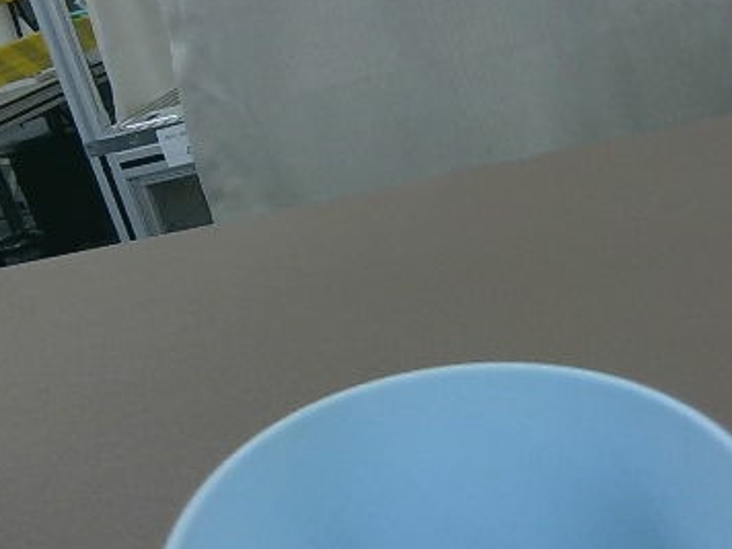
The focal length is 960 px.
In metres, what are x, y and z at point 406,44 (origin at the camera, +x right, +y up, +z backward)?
(0.047, 0.271, -1.111)

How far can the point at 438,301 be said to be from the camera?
1.282 ft

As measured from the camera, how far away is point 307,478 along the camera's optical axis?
0.537ft

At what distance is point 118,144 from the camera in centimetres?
126.7

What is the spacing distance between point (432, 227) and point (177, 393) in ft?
0.523

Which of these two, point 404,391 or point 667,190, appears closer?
point 404,391

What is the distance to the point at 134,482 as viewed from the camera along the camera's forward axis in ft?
1.075

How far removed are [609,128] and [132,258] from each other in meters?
0.689

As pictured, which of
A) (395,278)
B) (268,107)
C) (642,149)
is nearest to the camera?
(395,278)

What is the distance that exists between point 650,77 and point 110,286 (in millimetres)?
747

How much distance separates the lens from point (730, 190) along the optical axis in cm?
41.2

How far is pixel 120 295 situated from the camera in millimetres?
518

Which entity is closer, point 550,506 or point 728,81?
point 550,506

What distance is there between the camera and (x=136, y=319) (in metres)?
0.477

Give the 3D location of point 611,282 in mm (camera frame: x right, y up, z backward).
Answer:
(93, -3, -360)

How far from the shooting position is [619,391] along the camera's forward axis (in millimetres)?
154

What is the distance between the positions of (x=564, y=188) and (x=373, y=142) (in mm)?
704

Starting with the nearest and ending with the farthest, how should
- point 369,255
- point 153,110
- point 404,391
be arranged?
point 404,391, point 369,255, point 153,110

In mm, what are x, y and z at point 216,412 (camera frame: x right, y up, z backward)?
(-54, -50, -357)

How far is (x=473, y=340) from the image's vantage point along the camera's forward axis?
350 millimetres

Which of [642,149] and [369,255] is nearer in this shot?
[369,255]

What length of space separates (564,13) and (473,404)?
97.4 centimetres
